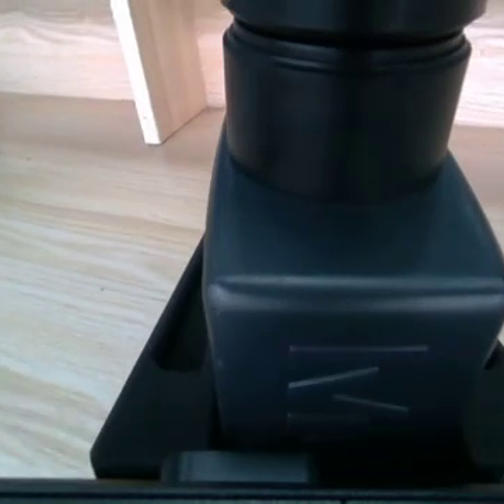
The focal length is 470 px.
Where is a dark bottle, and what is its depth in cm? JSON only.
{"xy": [357, 279], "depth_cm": 5.7}
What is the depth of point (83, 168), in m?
0.43
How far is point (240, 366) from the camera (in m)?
0.06
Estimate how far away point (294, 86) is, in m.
0.06
